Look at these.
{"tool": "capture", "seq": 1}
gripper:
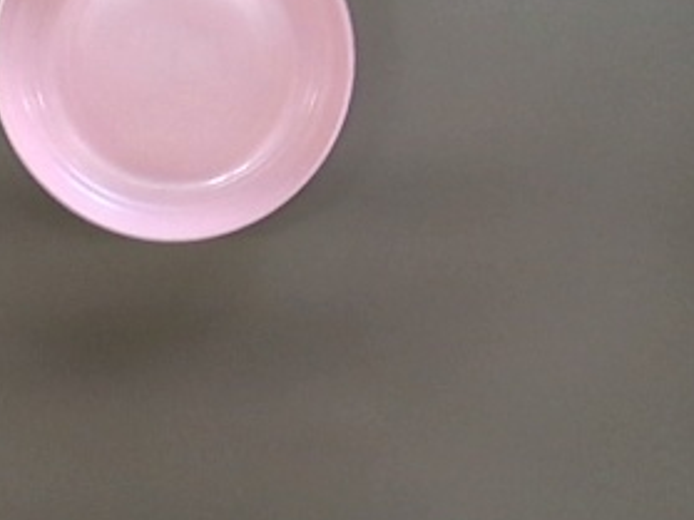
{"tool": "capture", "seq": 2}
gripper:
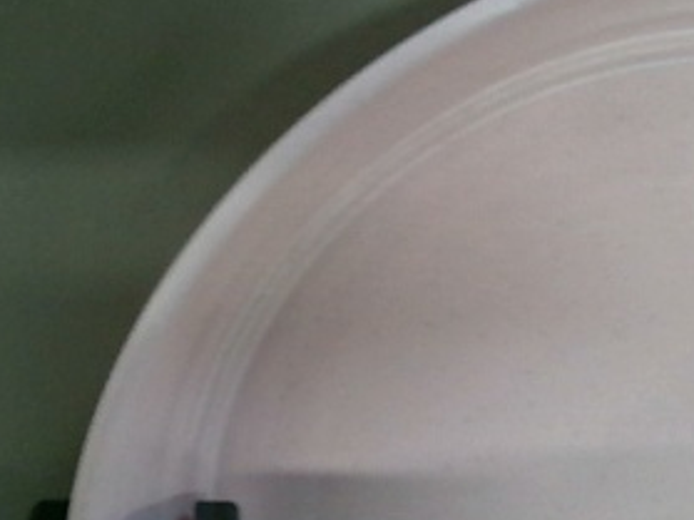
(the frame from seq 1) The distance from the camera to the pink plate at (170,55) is 53.1 centimetres.
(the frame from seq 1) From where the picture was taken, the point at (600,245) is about 60.0 centimetres away.
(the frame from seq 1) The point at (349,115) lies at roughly 55.9 centimetres from the camera.
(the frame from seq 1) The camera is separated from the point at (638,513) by 65.3 centimetres.
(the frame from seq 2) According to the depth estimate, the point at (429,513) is 16.5 centimetres from the camera.
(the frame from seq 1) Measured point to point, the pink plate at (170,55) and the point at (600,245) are 27.7 centimetres apart.
